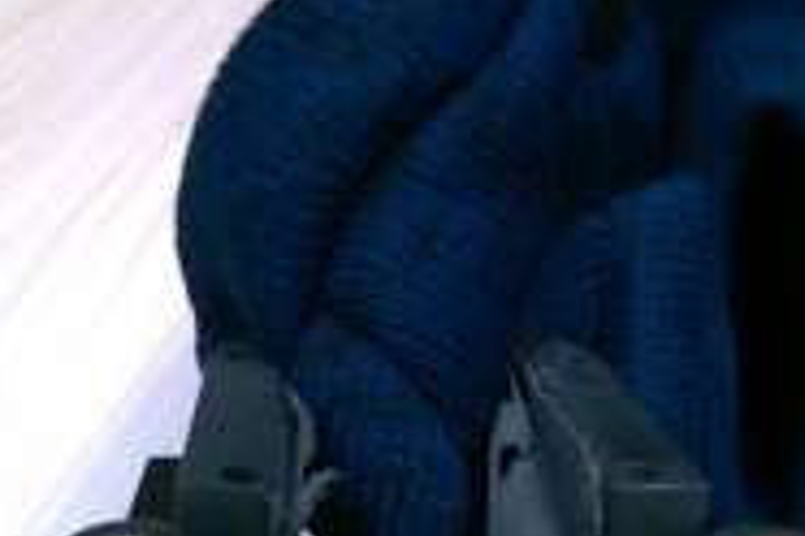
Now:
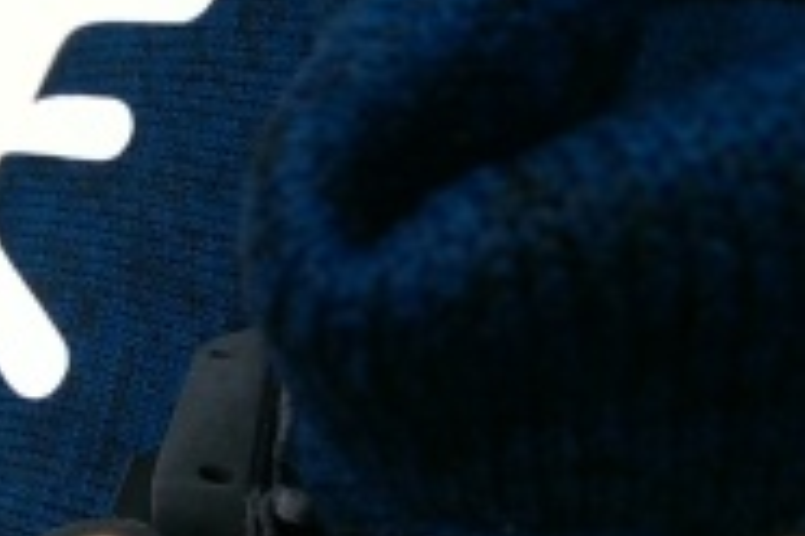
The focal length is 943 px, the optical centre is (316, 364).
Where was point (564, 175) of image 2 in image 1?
on the gripper
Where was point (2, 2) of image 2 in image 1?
hidden
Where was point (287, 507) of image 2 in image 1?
on the gripper
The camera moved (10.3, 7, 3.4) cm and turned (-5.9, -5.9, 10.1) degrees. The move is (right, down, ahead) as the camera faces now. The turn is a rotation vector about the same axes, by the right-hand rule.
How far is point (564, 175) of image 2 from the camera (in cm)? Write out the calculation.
Same point in image 1: it moves with the camera, so can't triangulate
Estimated depth ≈ 5.1 cm
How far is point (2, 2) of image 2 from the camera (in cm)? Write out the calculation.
Same point in image 1: hidden, so can't triangulate
Estimated depth ≈ 20.2 cm
